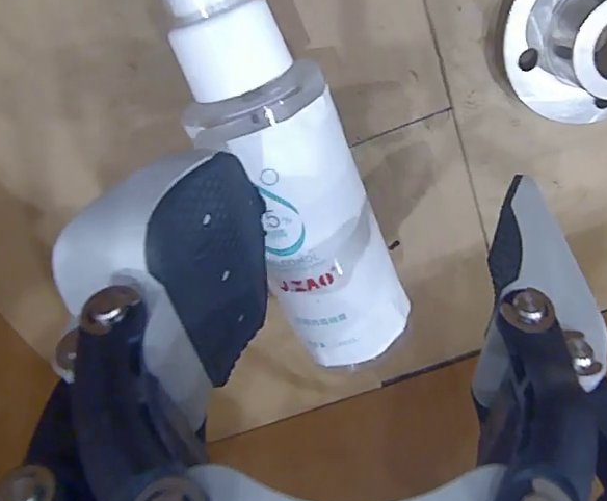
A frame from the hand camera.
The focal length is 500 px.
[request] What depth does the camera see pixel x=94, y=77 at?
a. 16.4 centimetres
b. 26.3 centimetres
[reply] a.
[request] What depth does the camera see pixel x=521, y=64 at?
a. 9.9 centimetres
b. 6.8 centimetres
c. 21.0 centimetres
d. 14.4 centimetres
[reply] d.
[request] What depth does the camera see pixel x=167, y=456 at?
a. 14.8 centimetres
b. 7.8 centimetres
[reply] b.
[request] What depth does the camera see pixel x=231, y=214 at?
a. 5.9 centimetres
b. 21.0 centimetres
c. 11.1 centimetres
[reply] c.
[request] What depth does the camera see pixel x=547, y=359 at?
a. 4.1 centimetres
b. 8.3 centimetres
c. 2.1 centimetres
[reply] b.
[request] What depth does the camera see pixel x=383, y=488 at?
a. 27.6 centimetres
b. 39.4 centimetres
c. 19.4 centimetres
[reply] c.
